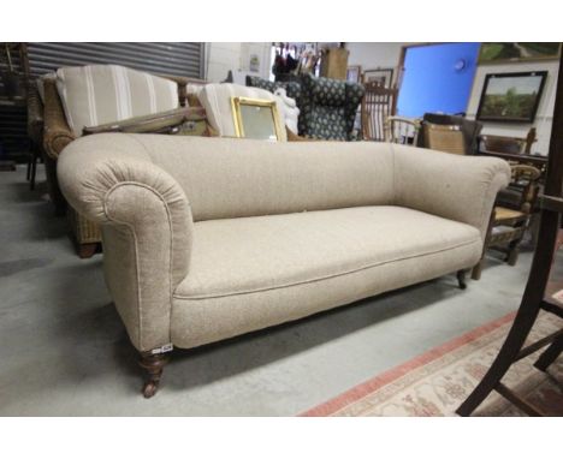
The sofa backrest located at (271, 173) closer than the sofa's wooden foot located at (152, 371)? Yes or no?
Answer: no
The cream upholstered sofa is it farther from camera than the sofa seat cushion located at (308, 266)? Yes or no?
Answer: yes
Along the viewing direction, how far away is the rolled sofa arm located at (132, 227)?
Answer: approx. 4.5 feet
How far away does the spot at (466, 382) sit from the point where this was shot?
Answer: approx. 6.0 feet
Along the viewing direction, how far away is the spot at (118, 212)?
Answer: approx. 4.3 feet
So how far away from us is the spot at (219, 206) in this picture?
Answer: approx. 6.9 feet
